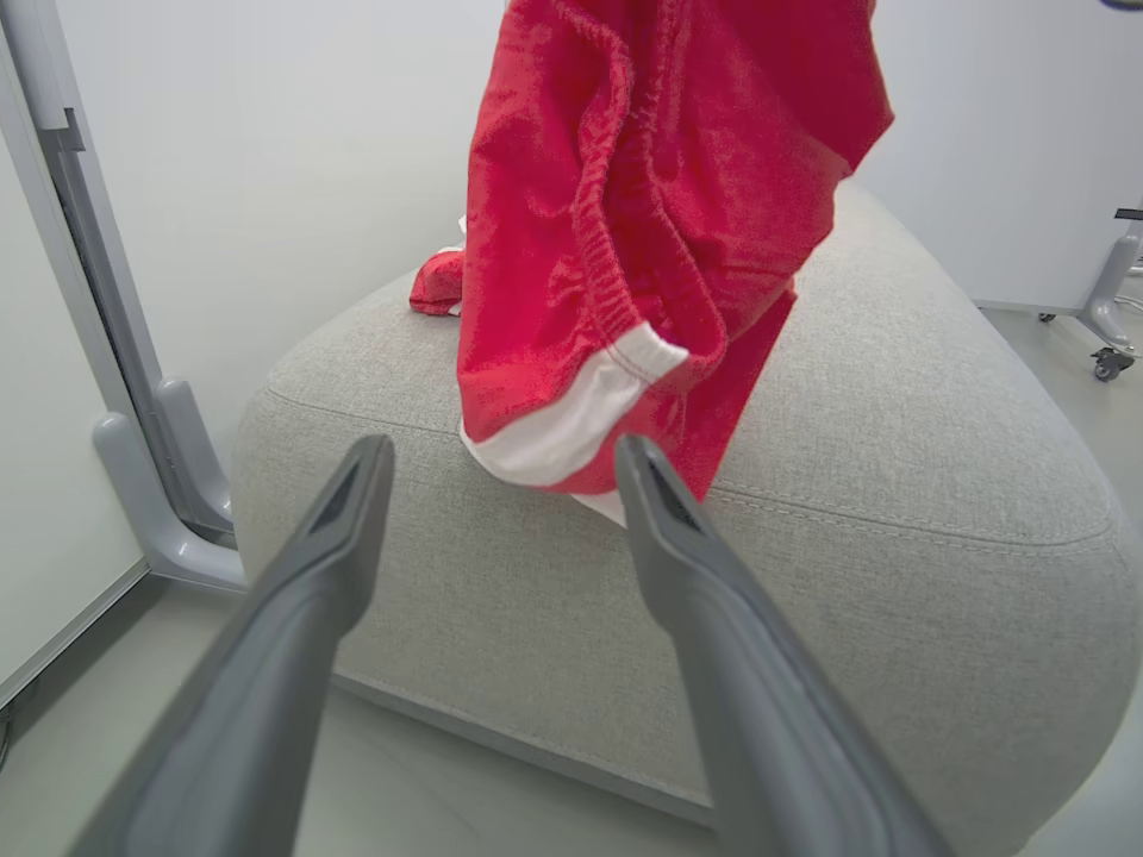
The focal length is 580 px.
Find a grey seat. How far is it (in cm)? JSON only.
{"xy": [912, 504], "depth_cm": 26.5}
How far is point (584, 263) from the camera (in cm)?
19.9
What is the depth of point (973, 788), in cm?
27.1
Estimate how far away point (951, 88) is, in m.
1.06
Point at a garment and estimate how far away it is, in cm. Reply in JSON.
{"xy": [685, 114], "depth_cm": 20.8}
